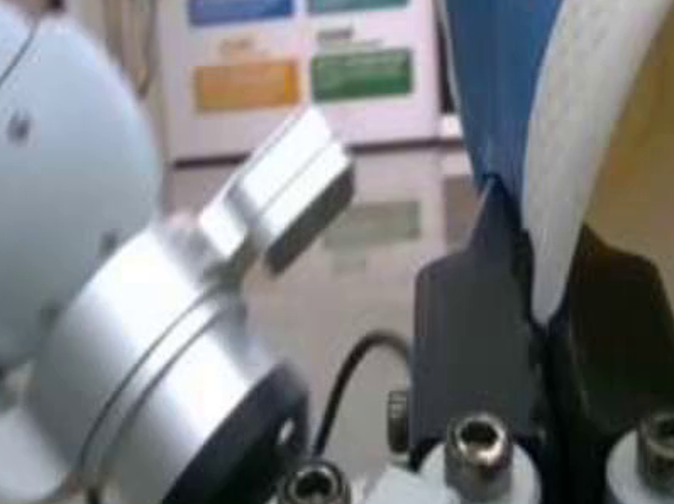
Q: How long would a straight line from the point at (534, 232) to the point at (610, 296) be? Measure in inches. Tell me briefly.
A: Roughly 0.5 inches in a straight line.
Q: How long would a straight line from the point at (542, 254) to the point at (144, 372) be? Measure in inches. Tell me briefly.
A: Roughly 7.9 inches in a straight line.
Q: How long would a straight line from the point at (41, 411) to the point at (11, 283) be? Measure in inches. Tell me briefly.
A: Roughly 1.4 inches in a straight line.
Q: Judge whether the point at (542, 254) lies more than 6 inches away from the camera.
A: no
Q: Find the distance between the point at (11, 283) and the camera. Measure in inches. Tell me briefly.
A: Roughly 11.4 inches.
Q: how far away is the point at (610, 296) from the camera in this shot
Measure in inches. Tell me briefly.
A: Maybe 4.3 inches.
